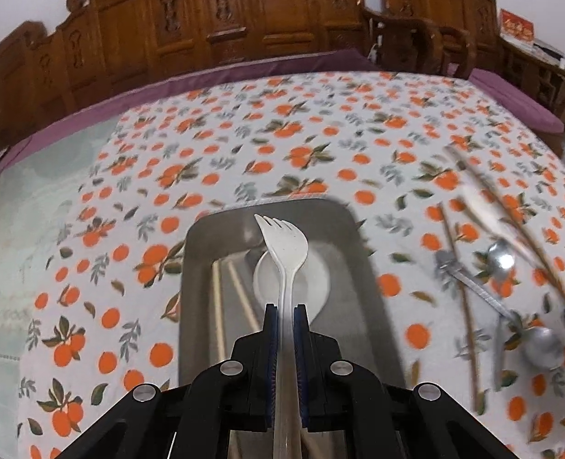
### Say whether pixel (75, 119) is located less than 1600 mm from the camera that shot this.
yes

### i need the depth for pixel (459, 40)
(Unit: millimetres) No need to be exact. Tell me briefly.
Close to 563 mm.

### Find the depth of pixel (329, 437). (Unit: millimetres) No need to be exact. Tell me briefly.
Around 144 mm.

### Quick one: depth of pixel (463, 248) (millimetres)? No need to be exact. Answer in a sentence.
I'd say 231 mm.

### At what distance from the camera does pixel (359, 41) appear (millimetres)? No need to be exact. Answer in a sentence.
It's roughly 992 mm from the lens.

### Measure pixel (434, 79) to pixel (459, 40), straight line. (Unit: millimetres) No need to be exact. Tell me briefly.
Approximately 246 mm.

### distance from camera to pixel (434, 79) (millimetres)? No need to be exact. Tell me briefly.
Somewhere near 538 mm.

### What depth does the camera see pixel (338, 136) at (millimetres)? No need to be exact. Tell me briefly.
363 mm or so.

